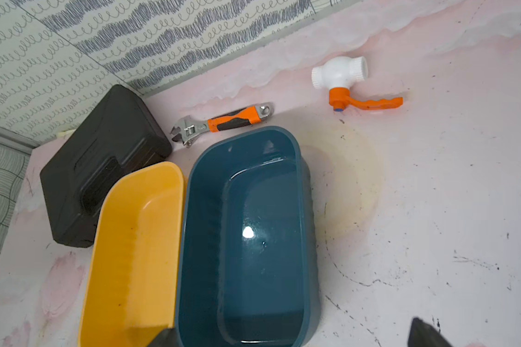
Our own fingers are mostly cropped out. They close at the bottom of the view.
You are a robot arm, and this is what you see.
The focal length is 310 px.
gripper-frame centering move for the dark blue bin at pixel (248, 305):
55 mm left and 223 mm down
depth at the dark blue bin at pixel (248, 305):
379 mm
